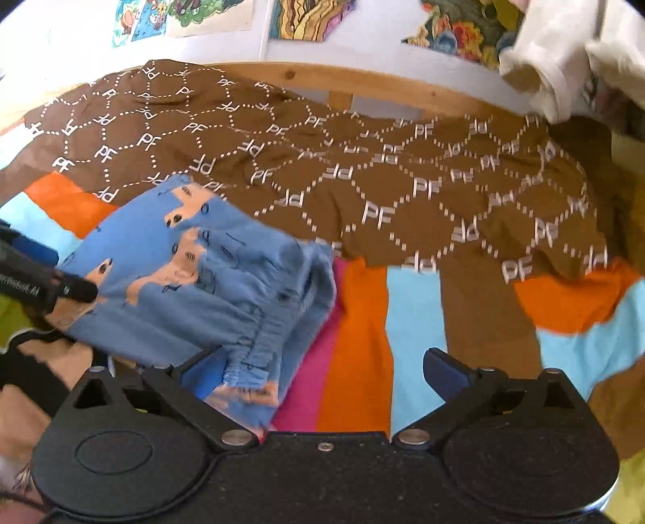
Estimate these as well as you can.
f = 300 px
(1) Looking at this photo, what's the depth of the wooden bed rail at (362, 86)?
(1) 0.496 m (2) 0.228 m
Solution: 1
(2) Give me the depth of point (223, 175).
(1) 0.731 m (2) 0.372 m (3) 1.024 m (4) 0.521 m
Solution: 2
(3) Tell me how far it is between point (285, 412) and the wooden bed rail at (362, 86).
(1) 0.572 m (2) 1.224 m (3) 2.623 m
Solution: 1
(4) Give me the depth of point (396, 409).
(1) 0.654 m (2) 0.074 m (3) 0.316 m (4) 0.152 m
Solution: 4
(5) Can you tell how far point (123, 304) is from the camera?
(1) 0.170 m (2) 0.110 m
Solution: 1
